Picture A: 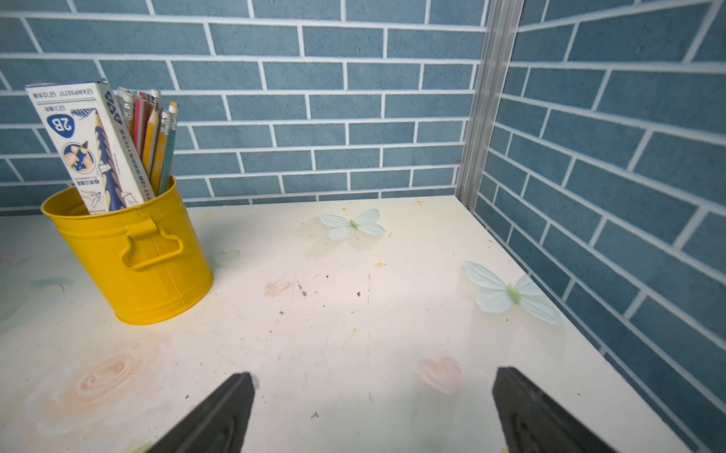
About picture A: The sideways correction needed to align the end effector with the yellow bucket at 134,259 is 21.2cm left.
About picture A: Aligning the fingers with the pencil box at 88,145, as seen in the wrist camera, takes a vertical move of 5.6cm up.
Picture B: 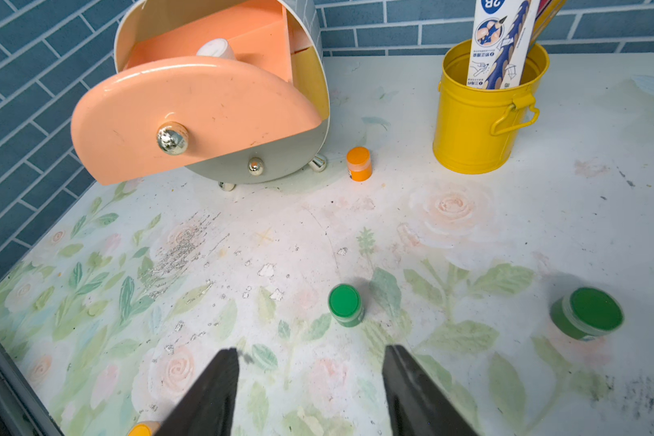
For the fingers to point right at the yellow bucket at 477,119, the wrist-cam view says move up.
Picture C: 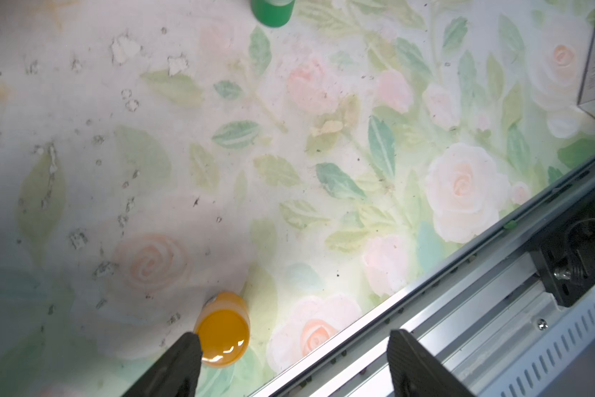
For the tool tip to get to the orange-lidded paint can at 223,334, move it 4.1cm left, 3.9cm down and 2.8cm forward.
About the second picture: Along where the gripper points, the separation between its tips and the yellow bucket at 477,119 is 23.6cm.
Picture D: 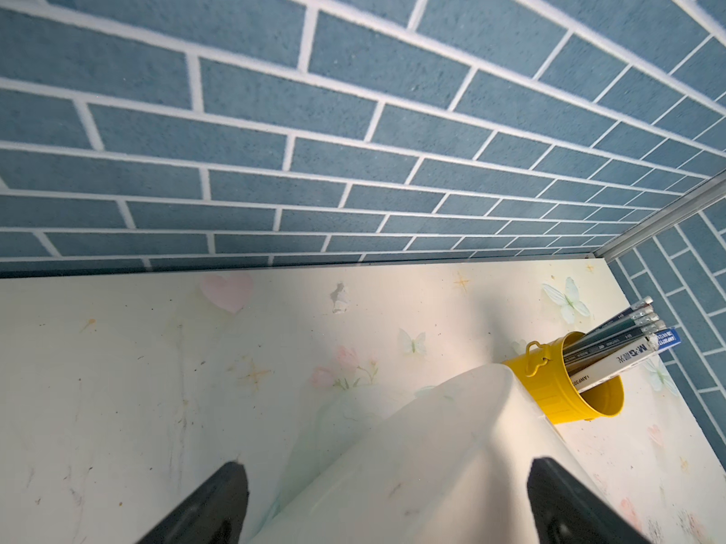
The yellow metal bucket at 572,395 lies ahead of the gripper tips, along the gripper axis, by 18.8cm.
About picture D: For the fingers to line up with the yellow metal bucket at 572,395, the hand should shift 20.2cm right.
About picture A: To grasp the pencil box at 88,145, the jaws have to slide left.
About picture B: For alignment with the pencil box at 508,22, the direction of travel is right.
